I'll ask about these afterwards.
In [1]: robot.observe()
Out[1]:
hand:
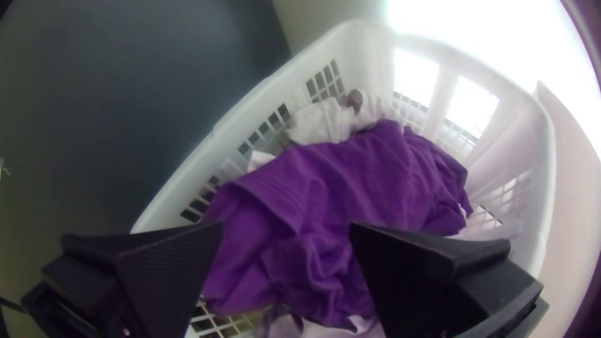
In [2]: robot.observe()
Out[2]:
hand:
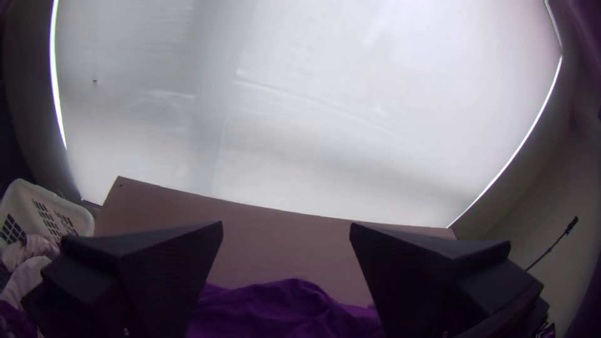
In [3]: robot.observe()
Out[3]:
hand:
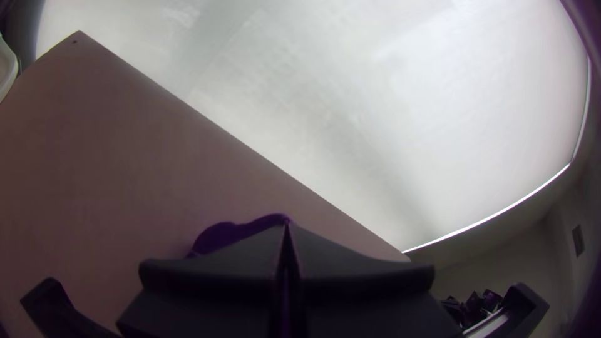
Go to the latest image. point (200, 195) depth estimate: 245 mm.
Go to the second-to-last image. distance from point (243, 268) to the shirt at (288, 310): 119 mm.
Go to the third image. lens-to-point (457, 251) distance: 1233 mm.
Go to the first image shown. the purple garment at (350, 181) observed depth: 217 mm.
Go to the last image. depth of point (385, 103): 387 mm.
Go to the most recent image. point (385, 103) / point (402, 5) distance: 203 mm.
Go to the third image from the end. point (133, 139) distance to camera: 647 mm.
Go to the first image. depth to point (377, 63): 350 mm.
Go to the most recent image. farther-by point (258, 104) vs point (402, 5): 179 mm.
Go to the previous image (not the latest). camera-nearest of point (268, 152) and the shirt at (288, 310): The shirt at (288, 310).
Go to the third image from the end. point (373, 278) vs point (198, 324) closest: Point (373, 278).
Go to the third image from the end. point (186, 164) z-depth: 266 mm.
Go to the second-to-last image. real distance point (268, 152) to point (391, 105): 340 mm.
